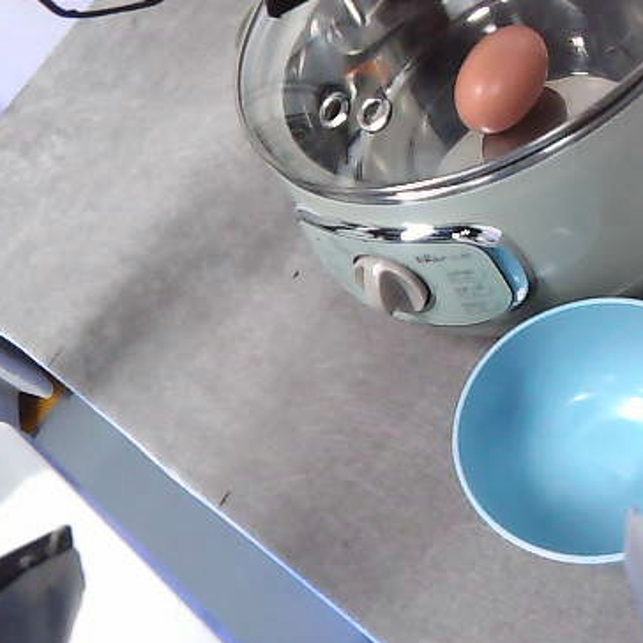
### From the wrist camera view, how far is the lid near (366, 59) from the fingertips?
0.373 m

